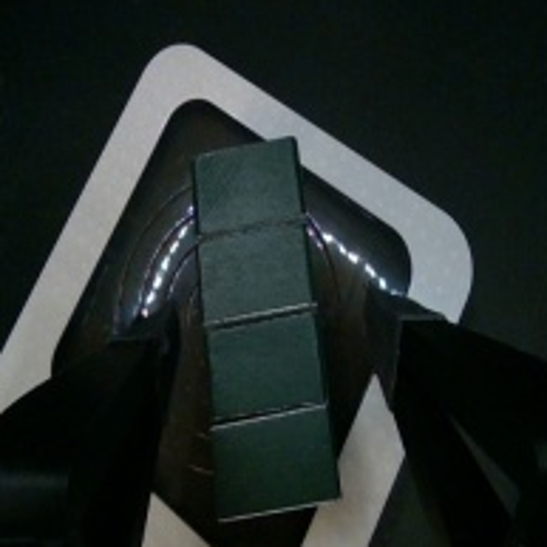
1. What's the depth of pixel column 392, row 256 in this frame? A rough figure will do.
7 in.
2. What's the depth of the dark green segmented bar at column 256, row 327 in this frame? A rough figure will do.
5 in.
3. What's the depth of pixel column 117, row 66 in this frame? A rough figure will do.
9 in.
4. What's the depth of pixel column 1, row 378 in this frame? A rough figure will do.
7 in.
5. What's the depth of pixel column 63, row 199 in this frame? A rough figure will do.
9 in.
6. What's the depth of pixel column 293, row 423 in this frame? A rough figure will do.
5 in.
